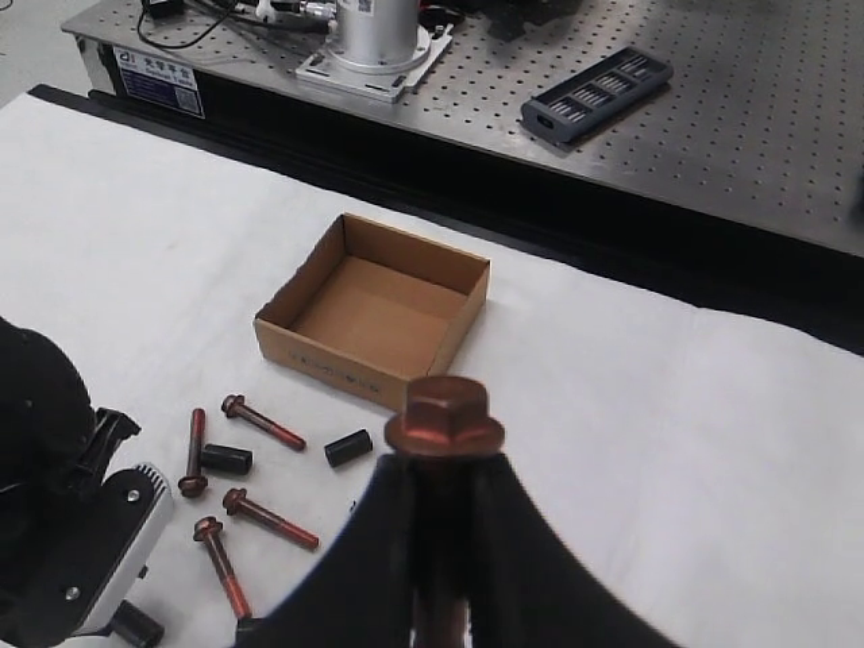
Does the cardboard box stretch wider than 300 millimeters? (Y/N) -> N
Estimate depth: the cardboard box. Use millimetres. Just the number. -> 531
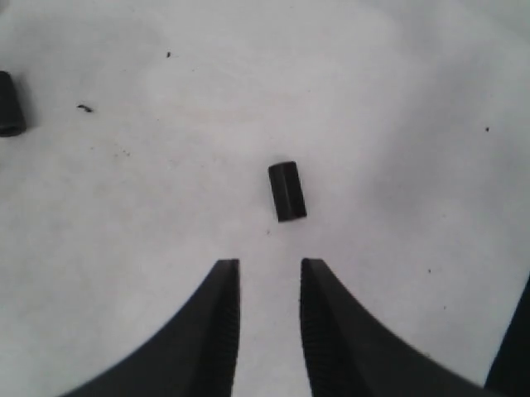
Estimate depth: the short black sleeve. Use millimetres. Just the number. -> 237
